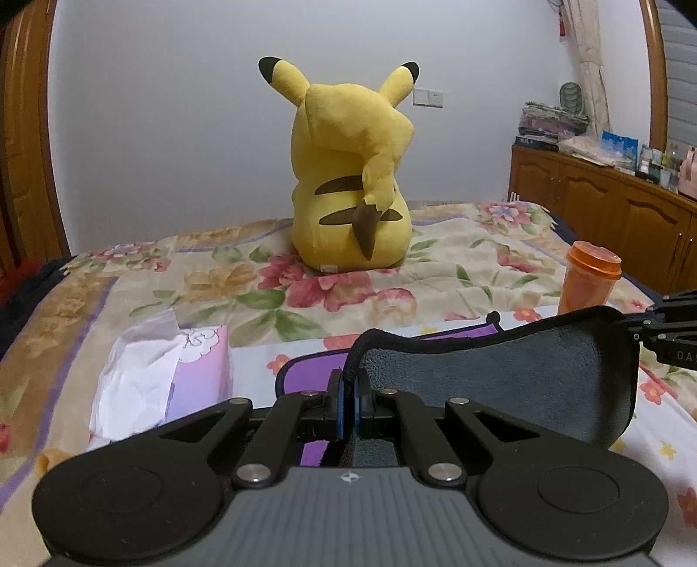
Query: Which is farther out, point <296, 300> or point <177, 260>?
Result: Point <177, 260>.
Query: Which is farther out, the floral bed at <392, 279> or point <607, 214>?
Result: Point <607, 214>.
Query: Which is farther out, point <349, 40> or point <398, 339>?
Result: Point <349, 40>.
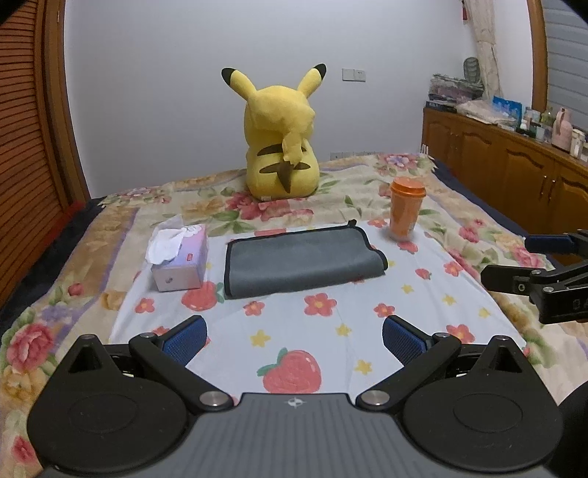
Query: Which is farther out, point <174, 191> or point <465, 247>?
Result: Point <174, 191>.
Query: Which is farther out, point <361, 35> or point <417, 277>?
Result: Point <361, 35>.
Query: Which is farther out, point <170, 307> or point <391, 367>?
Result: Point <170, 307>.
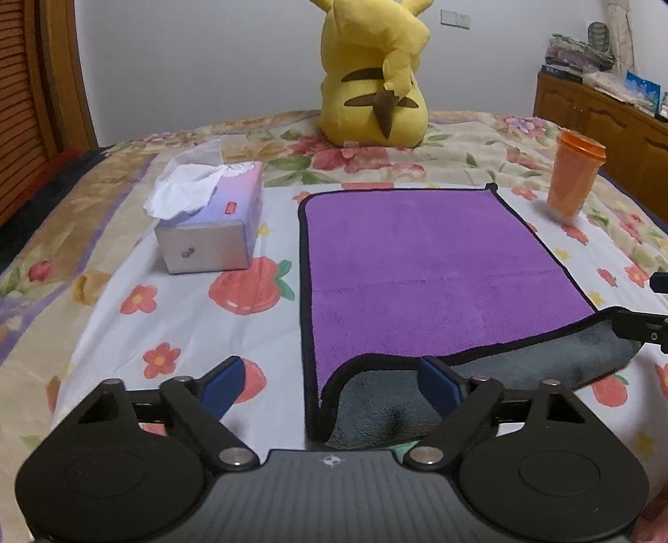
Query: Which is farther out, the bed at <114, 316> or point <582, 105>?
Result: Point <582, 105>.
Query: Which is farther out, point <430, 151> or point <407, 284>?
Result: Point <430, 151>.
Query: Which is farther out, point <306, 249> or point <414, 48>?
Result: Point <414, 48>.
